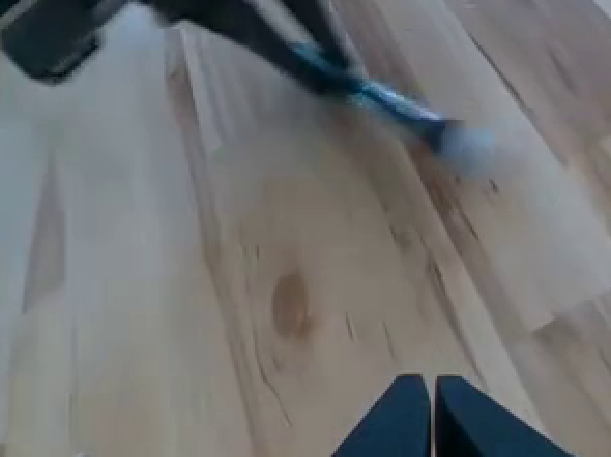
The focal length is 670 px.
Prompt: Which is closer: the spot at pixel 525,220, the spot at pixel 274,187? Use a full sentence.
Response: Of the spot at pixel 525,220 and the spot at pixel 274,187, the one in front from the camera's view is the spot at pixel 525,220.

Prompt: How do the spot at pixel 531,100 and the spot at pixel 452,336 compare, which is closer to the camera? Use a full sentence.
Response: Of the spot at pixel 531,100 and the spot at pixel 452,336, the shallower in depth is the spot at pixel 452,336.

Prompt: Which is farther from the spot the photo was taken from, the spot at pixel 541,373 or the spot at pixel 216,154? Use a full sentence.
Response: Between the spot at pixel 216,154 and the spot at pixel 541,373, the one that lies farther from the camera is the spot at pixel 216,154.

